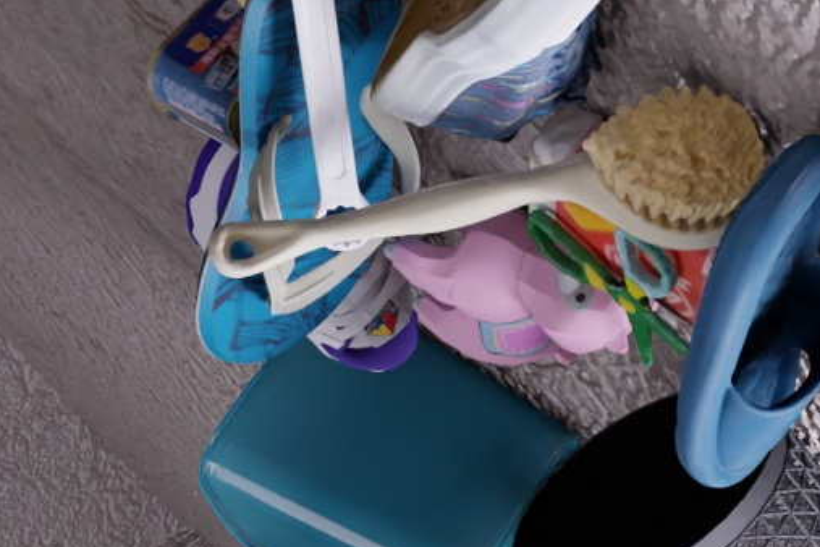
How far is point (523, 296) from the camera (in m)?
0.789
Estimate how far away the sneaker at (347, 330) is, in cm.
91.4
